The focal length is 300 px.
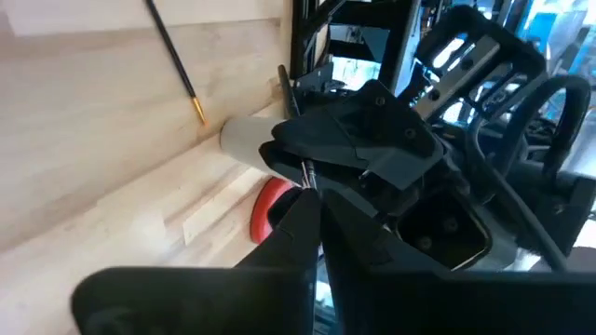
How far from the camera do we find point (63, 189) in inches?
9.49

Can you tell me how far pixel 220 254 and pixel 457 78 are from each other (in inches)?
17.61

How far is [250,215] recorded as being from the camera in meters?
0.57

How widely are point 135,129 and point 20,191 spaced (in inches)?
4.00

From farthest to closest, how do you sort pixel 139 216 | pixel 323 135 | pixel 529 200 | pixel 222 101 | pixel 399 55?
pixel 399 55 > pixel 222 101 > pixel 139 216 > pixel 529 200 > pixel 323 135

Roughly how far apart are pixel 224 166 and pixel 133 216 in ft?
0.52

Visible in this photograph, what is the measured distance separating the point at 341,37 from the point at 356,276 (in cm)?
156.3

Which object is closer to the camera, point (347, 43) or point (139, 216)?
point (139, 216)

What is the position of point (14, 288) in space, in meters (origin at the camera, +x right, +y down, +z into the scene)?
(-0.213, 0.091, 0.228)

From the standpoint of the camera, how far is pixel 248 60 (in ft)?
1.41

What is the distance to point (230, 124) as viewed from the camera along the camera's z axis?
16.28 inches

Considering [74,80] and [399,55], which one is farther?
[399,55]

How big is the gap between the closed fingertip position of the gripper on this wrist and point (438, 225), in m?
0.10

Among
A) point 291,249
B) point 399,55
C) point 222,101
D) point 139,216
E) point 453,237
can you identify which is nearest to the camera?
point 291,249

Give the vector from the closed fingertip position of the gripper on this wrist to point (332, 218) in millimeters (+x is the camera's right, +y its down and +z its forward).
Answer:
(0, -5, -24)

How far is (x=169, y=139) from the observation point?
332mm

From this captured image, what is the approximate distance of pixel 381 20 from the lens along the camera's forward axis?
0.96 m

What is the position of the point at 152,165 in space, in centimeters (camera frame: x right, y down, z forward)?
(-15.2, -0.4, 31.9)

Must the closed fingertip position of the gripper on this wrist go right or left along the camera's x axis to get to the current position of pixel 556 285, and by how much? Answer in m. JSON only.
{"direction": "right", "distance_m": 0.019}

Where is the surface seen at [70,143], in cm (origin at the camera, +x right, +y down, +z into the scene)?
(-17.8, -2.0, 23.7)

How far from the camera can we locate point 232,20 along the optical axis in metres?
0.38

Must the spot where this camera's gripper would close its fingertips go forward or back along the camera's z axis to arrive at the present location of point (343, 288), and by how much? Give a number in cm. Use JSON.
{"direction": "back", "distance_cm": 3.1}

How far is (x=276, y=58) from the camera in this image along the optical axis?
1.651 ft

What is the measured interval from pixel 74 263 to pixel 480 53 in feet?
1.12

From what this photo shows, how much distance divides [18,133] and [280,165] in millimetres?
197

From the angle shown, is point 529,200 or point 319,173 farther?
point 529,200

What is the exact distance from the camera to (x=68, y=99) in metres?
0.23
